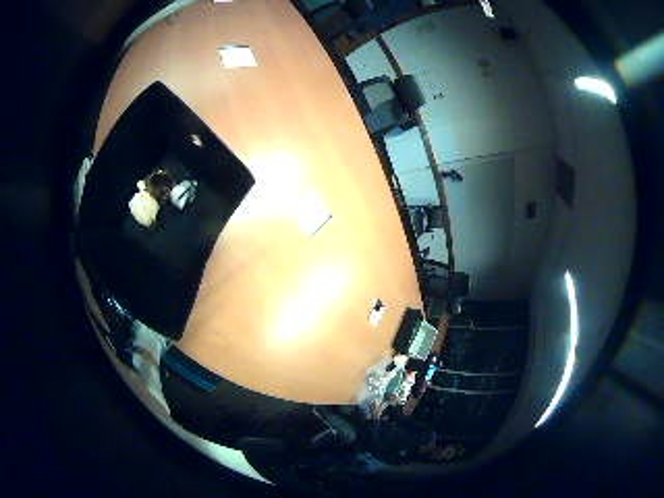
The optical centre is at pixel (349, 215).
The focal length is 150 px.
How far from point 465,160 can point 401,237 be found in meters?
1.879

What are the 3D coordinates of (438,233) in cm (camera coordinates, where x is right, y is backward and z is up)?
(178.9, -283.4, -44.2)

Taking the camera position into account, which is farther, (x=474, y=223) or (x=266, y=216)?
(x=474, y=223)

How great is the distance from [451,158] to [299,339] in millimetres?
2836

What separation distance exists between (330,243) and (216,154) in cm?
57.5

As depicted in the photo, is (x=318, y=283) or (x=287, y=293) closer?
(x=287, y=293)

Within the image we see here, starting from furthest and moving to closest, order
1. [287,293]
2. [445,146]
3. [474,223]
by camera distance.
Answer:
[474,223]
[445,146]
[287,293]

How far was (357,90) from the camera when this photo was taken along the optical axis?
43.68 inches

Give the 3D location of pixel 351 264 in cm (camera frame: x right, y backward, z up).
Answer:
(0.9, -79.1, -28.0)

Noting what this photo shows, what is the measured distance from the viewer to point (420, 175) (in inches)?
102.37

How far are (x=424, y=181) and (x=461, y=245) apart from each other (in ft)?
5.156

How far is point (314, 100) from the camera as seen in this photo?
0.704 metres

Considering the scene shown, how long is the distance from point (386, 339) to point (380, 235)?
85.2 cm

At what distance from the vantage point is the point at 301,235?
1.955 ft

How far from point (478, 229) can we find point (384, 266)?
2532 mm

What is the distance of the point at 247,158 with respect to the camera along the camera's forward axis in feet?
1.492

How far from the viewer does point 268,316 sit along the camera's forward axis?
440 millimetres

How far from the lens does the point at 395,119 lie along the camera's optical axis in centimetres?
113.5

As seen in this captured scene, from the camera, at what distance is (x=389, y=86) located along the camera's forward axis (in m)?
0.986

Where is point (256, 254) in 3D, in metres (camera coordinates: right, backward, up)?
(-0.310, -0.454, -0.142)

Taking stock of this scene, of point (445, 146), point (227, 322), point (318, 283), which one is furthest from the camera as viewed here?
point (445, 146)

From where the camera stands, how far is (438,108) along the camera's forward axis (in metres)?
1.883

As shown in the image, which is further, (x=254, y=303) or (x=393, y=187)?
(x=393, y=187)
